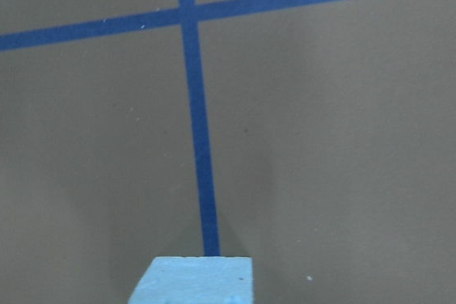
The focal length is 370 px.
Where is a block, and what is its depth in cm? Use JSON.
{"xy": [225, 280], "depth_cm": 18.5}
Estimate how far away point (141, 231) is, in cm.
23.4
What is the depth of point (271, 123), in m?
0.223
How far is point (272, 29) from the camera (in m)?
0.221
